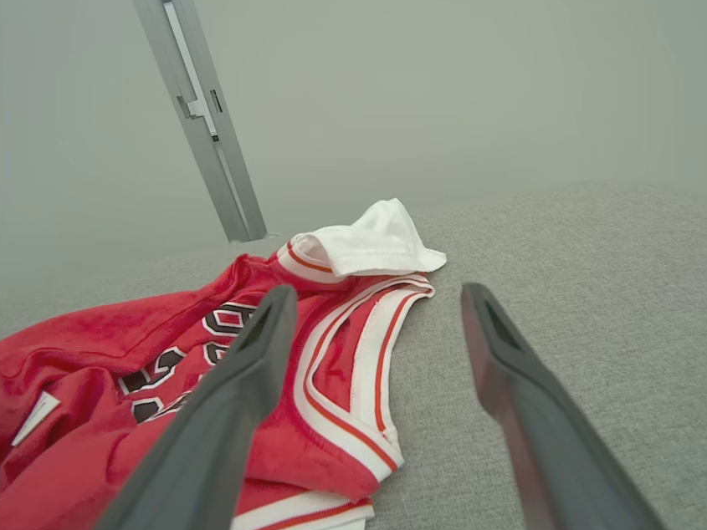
Input: the camera and the point at (589, 5) less than 40 cm apart?
A: No B: Yes
Output: A
Input: Which object has the greater depth, the point at (698, 291) or the point at (576, 84)?
A: the point at (576, 84) B: the point at (698, 291)
Output: A
Input: Is the point at (309, 512) in excess of 40 cm from the lens?
A: Yes B: No
Output: B
Input: Which is closer: the point at (271, 165), the point at (484, 466)?
A: the point at (484, 466) B: the point at (271, 165)
Output: A
Input: In this picture, how far from the camera is the point at (344, 286)?
A: 30.1 cm B: 9.4 cm C: 16.9 cm D: 5.3 cm
Output: A
Input: Distance between the point at (309, 512) and the point at (589, 5) please
A: 75.6 cm B: 128.4 cm
Output: A
Input: Estimate, in the real 3D scene, the distance from the point at (271, 165) to the point at (698, 291).
A: 116.0 cm B: 61.3 cm
Output: B
